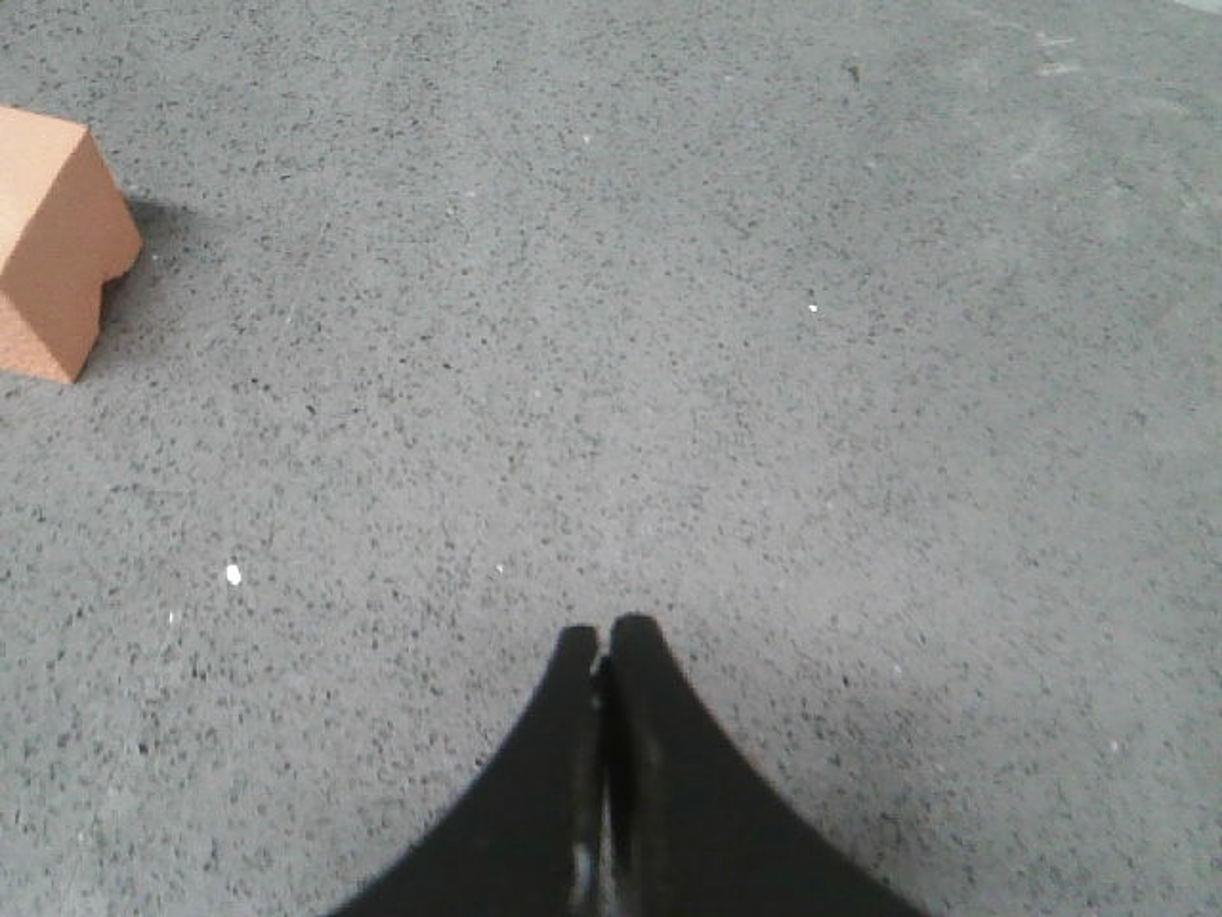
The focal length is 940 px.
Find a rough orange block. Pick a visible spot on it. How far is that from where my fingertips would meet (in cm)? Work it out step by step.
Where the fingertips would meet: at (628, 694), depth: about 11.7 cm
Rough orange block: at (69, 237), depth: about 29.9 cm
Ahead = object depth - fingertip depth = 29.9 - 11.7 = 18.2 cm
Right of the fingertips: about -17.1 cm
Down from the fingertips: about -9.4 cm
Total distance = sqrt(ahead^2 + right^2 + down^2) = sqrt(18.2^2 + (-17.1)^2 + (-9.4)^2) = 26.7 cm
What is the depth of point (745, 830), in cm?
7.1
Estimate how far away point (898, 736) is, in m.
0.314
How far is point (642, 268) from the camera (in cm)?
38.6
